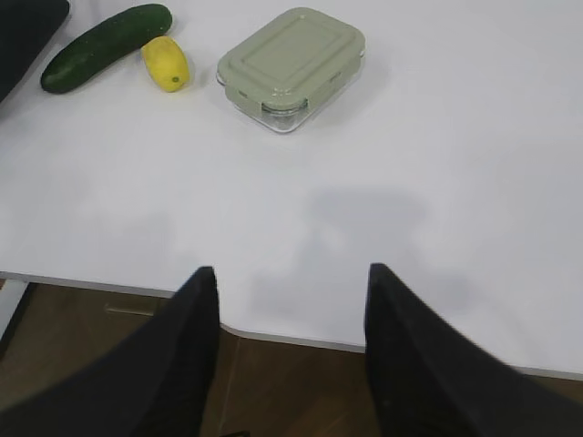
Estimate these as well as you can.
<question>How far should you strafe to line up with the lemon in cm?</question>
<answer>12.0 centimeters left</answer>
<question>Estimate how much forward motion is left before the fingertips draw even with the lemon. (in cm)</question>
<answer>38.7 centimeters</answer>
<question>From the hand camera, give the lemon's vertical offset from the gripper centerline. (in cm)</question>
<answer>1.5 centimeters up</answer>
